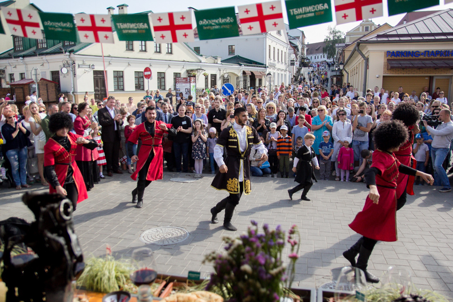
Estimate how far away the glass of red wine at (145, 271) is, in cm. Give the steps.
Edges: (145, 247), (141, 301)
Physical size ≈ 42.6 cm
Size in the image = √((145 - 141)² + (301 - 247)²) = 54 px
Focal length ≈ 340 px
Depth = focal length · physical size / size in the image = 340 · 42.6 / 54 = 268.2 cm
